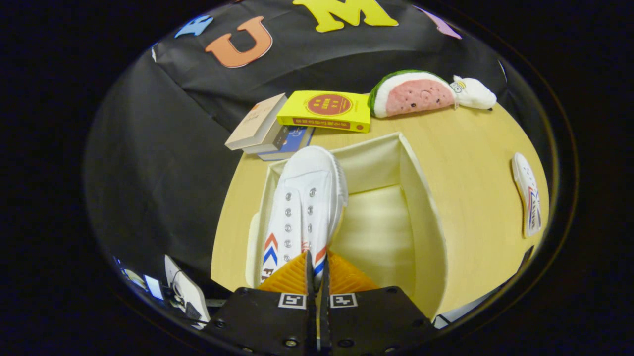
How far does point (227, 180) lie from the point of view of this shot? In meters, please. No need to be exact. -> About 0.83 meters from the camera.
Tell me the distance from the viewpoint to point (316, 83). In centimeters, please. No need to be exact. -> Estimated at 56 centimeters.
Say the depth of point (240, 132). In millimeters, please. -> Somewhere near 450 millimeters.
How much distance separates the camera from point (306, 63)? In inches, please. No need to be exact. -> Close to 19 inches.
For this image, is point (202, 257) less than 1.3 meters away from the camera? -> yes
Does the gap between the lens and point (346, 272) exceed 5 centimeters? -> yes
